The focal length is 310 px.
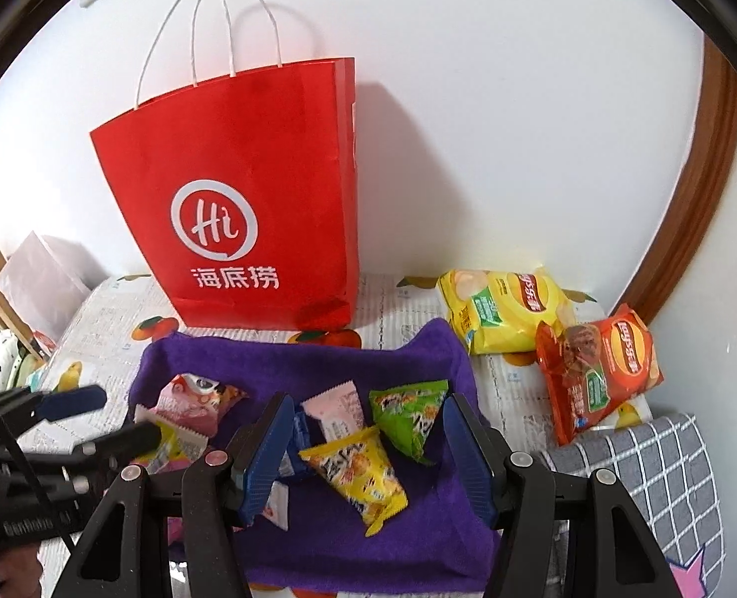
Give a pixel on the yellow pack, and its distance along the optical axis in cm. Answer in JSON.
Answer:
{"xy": [358, 471], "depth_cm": 18.5}

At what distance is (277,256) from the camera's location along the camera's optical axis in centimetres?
25.7

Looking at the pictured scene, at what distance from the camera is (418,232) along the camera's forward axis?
0.376 m

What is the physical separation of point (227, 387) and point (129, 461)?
0.522ft

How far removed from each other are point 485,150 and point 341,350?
0.866 feet

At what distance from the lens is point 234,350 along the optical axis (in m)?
0.284

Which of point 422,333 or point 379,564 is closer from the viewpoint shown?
point 379,564

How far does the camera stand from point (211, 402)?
0.769 feet

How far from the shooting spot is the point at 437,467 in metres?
0.226

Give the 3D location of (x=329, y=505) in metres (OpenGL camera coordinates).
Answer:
(-0.031, -0.165, -0.203)

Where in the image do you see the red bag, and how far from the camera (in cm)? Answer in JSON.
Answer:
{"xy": [259, 206], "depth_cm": 22.1}

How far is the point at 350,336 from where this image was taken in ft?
1.130

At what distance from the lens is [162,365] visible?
0.273m

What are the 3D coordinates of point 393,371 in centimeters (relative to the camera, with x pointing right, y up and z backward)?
(2.3, -6.7, -27.9)

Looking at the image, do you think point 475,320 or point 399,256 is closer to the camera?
point 475,320

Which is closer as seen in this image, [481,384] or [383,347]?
[481,384]

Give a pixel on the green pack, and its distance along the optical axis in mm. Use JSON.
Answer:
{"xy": [410, 417], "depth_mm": 212}

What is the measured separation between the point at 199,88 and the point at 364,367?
27.1 centimetres

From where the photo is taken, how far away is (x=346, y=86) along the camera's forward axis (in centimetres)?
19.0

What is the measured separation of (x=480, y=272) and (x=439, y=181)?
11.5 centimetres
